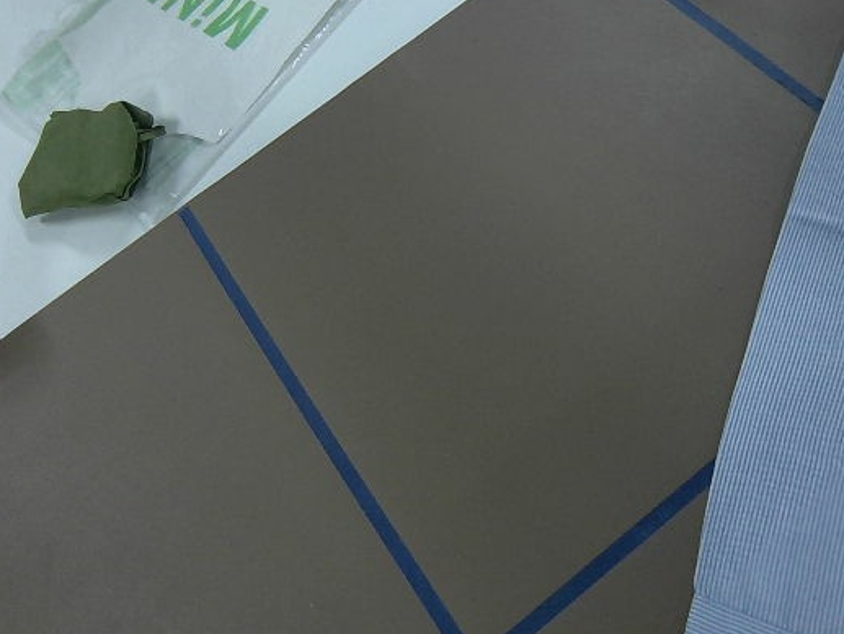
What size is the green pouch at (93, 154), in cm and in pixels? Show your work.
Real size ≈ 12.5 cm
Edges: (26, 166), (148, 146)
Size in the image = sqrt((148 - 26)^2 + (166 - 146)^2) = 124 px
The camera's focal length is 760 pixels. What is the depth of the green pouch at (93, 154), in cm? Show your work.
Depth = focal length * real size / size in the image = 760 * 12.5 / 124 = 76.6 cm
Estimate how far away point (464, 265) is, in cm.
52.8
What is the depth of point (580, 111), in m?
0.561
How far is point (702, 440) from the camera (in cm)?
44.9
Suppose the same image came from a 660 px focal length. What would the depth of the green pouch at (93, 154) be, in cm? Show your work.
Depth = focal length * real size / size in the image = 660 * 12.5 / 124 = 66.5 cm
